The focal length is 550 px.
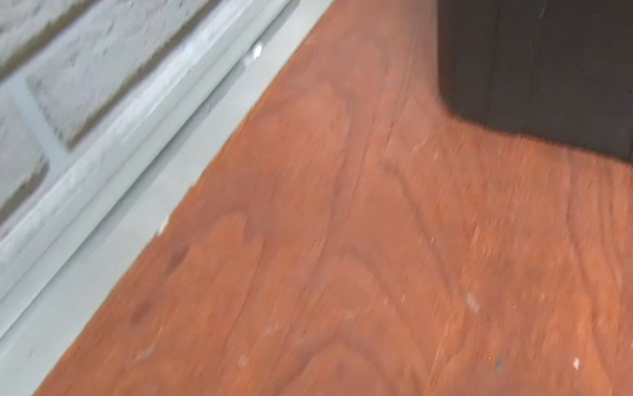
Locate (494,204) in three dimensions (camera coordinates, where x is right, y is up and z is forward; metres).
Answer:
(0.084, -0.002, 0.250)

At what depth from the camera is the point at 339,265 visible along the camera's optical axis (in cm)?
24.2

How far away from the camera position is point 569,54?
0.235 metres

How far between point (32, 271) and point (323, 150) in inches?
5.47

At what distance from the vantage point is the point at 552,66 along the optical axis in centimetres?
24.3

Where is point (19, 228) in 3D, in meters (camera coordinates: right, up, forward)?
(-0.123, -0.016, 0.288)

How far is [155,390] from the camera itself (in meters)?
0.218

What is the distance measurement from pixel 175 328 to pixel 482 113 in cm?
17.2

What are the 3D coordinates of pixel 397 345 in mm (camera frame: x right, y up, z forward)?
(32, -54, 209)

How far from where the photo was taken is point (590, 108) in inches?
9.73

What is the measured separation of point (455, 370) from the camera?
197mm

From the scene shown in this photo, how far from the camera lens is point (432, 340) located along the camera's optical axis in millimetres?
207

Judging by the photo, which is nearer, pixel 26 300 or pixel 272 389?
pixel 272 389

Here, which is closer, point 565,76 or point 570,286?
point 570,286

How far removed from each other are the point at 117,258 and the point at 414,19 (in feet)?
0.733

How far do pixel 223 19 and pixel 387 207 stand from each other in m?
0.182

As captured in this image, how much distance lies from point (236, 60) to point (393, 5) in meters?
0.108

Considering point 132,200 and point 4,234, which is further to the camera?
point 132,200

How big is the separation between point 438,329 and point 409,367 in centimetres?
1.9

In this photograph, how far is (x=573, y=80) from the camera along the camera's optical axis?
243mm

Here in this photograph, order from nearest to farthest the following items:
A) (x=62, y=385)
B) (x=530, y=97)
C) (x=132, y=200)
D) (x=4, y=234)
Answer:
(x=62, y=385) → (x=530, y=97) → (x=4, y=234) → (x=132, y=200)

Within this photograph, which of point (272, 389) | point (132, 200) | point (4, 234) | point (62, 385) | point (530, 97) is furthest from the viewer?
point (132, 200)

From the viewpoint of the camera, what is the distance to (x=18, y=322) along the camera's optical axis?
0.274m
